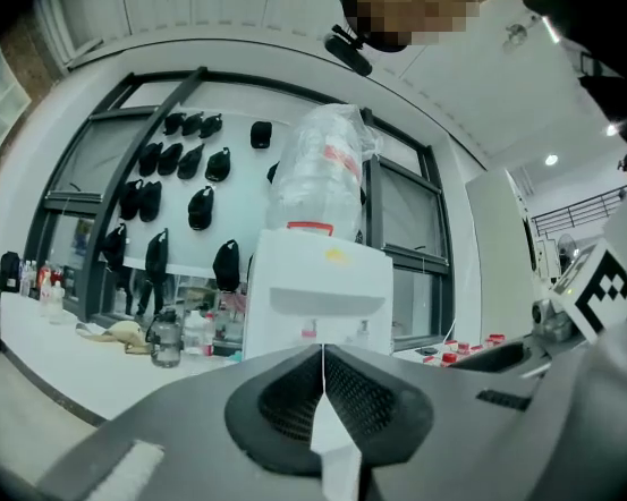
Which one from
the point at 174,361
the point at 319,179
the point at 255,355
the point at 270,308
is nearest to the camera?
the point at 255,355

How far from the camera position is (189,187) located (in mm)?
880

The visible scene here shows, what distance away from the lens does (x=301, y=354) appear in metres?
0.09

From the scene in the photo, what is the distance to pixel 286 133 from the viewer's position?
116.8 cm

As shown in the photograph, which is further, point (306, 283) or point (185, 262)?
point (185, 262)

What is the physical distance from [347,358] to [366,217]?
1164mm

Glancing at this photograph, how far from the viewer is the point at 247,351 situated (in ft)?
0.72

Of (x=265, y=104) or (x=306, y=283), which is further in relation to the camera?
(x=265, y=104)

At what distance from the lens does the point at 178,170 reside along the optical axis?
852 mm

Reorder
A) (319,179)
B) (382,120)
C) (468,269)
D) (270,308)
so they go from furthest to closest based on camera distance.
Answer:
(382,120) > (468,269) > (319,179) > (270,308)

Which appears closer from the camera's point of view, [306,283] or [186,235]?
[306,283]

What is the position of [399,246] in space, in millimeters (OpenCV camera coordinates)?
(613, -33, 1139)

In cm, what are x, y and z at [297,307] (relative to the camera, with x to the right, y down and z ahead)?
(-2.8, 10.0, 29.0)

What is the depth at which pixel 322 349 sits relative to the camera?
0.330 ft

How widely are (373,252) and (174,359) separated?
2.638 ft

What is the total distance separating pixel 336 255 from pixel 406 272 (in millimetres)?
1242

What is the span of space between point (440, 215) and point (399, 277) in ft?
2.67

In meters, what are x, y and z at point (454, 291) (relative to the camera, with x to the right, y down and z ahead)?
(1.246, 0.355, 1.226)

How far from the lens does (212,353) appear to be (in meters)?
0.61

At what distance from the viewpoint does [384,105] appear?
1.38 m

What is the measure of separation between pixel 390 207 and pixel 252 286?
127.2cm

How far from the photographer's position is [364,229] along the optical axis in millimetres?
1137

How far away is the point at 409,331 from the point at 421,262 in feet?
1.93
